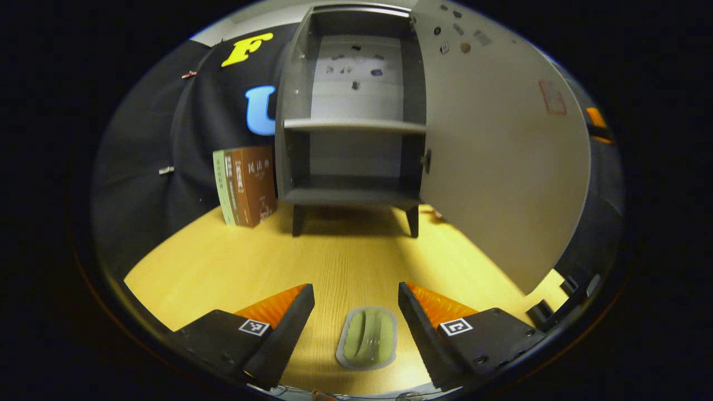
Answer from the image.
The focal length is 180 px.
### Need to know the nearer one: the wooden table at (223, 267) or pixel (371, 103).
The nearer one is the wooden table at (223, 267).

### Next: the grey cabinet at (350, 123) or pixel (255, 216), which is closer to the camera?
The grey cabinet at (350, 123).

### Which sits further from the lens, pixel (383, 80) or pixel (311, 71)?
Looks like pixel (383, 80).

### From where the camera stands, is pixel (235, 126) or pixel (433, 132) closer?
I'd say pixel (433, 132).

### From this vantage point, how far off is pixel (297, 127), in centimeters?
Somewhere near 37.9 centimeters.

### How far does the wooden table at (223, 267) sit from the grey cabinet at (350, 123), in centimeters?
I get 47.6 centimeters.

